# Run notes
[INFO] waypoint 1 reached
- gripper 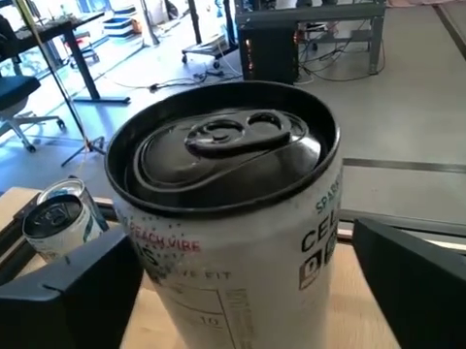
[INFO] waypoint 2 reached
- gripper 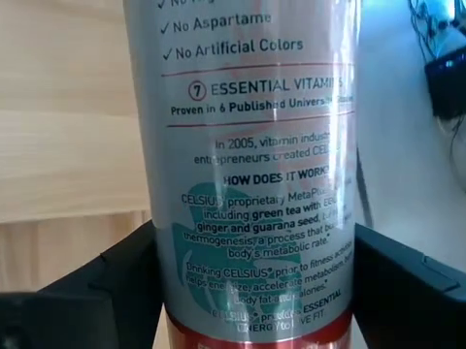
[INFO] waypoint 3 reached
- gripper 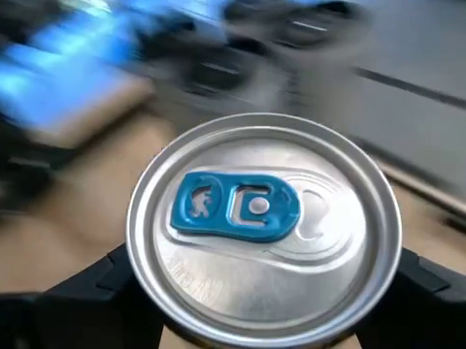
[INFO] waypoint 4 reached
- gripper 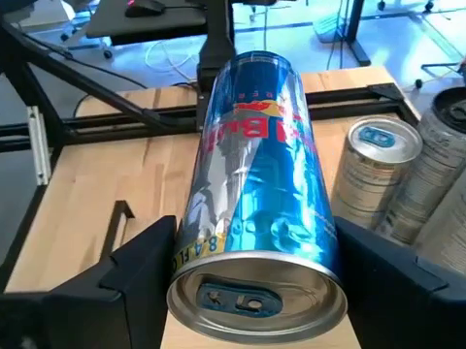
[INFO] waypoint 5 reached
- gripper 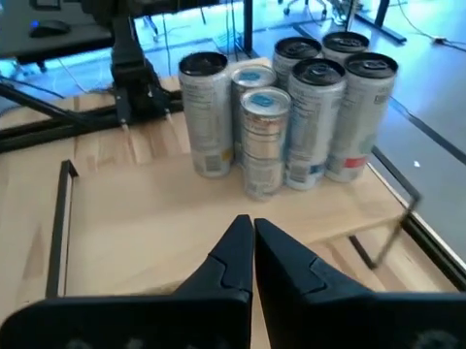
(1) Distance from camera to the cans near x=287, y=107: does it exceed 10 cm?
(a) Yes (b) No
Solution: a
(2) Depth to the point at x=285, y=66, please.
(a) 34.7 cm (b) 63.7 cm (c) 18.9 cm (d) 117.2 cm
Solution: a
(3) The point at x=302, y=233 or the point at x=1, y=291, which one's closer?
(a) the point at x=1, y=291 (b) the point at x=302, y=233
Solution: b
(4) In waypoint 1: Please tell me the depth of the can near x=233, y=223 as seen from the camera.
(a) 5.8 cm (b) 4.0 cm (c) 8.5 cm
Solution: a
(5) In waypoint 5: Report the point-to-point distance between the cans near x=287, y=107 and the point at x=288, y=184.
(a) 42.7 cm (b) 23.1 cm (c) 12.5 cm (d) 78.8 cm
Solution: c
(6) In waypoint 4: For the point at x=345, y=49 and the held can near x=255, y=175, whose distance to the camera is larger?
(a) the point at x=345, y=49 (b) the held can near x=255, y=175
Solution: a
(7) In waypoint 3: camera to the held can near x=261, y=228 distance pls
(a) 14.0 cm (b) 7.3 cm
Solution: b
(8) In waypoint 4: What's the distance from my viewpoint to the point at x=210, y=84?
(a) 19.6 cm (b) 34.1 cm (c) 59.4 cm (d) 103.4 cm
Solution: c
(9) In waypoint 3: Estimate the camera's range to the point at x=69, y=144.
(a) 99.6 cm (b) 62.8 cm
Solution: b
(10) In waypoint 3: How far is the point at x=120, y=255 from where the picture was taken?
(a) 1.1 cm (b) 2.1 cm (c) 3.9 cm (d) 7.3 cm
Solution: d
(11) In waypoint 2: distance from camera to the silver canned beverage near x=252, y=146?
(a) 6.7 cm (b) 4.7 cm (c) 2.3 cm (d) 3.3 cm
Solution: a
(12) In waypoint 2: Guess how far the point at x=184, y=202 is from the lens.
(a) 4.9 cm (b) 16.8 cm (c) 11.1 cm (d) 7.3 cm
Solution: d
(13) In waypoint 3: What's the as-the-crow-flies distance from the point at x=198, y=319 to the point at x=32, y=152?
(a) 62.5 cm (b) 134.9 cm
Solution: a
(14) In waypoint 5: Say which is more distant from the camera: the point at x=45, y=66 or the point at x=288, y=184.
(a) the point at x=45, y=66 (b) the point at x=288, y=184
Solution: a
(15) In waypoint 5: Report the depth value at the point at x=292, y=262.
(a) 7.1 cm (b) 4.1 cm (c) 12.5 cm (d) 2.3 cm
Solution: a
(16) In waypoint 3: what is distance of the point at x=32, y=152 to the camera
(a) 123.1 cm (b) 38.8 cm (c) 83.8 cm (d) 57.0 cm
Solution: d
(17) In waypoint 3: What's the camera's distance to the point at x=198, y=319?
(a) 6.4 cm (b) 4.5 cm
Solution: a
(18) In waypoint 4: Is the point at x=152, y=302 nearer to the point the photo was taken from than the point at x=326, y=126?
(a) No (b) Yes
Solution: b
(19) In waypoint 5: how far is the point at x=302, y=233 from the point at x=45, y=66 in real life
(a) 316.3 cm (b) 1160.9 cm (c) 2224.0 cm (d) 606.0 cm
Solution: a
